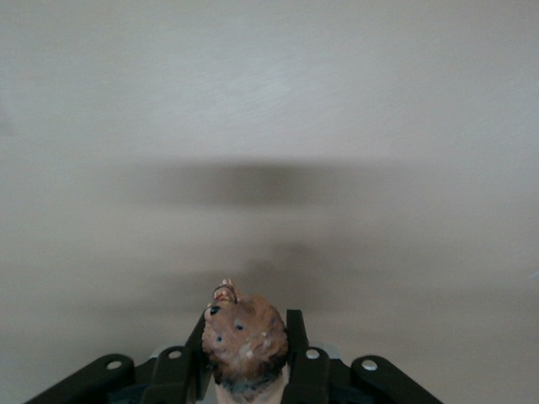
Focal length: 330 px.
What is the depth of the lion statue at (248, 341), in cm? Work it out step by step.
True size ≈ 3.4 cm
Opposite edges: (202, 341), (287, 341)
Size in the image = 287 - 202 = 85 px
Depth = focal length × true size / size in the image = 330 × 3.4 / 85 = 13.2 cm
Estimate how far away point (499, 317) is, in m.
0.246
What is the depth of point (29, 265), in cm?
23.0
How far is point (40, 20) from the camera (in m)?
0.197
